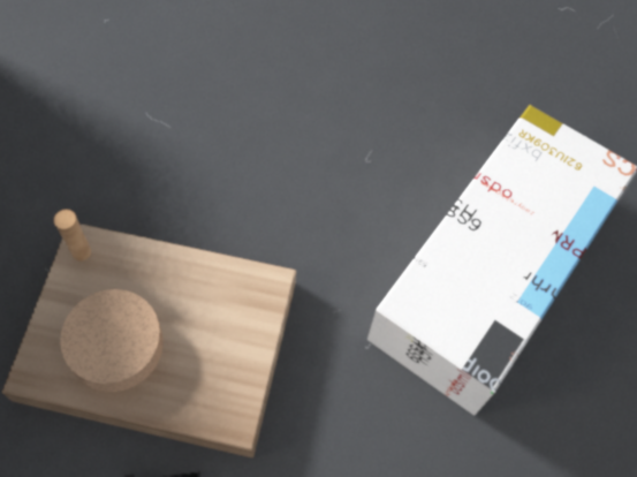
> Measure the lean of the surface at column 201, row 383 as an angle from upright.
90°
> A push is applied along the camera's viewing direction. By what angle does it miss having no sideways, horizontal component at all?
26°
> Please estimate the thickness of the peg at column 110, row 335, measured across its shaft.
0.03 m
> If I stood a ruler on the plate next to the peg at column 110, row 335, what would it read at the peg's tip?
0.01 m
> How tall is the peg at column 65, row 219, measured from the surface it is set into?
0.03 m
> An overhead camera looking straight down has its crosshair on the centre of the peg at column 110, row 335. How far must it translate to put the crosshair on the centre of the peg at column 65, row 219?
0.04 m
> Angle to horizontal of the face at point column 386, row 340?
90°
